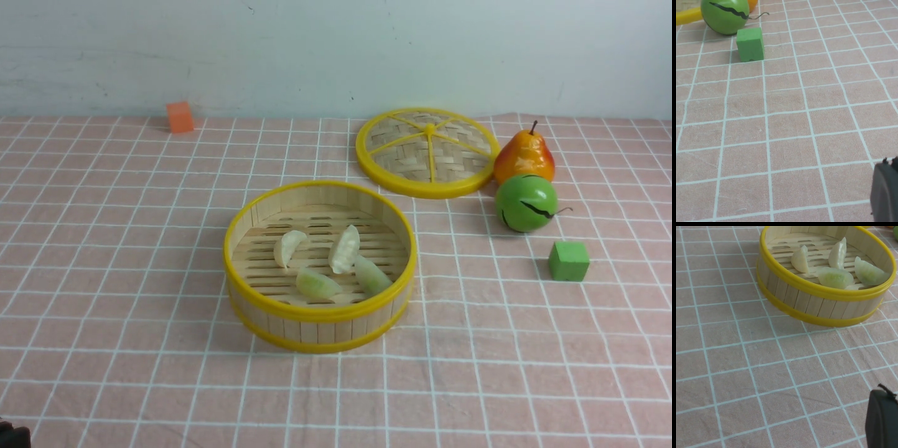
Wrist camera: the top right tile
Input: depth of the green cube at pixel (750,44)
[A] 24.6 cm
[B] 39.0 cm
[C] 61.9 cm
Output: B
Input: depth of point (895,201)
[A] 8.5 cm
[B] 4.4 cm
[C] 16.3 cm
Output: A
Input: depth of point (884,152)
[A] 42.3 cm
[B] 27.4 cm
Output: B
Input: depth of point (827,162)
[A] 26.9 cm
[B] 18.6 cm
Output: A
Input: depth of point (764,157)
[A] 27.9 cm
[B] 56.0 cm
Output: A
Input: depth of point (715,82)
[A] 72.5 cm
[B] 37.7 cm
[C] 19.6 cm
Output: B
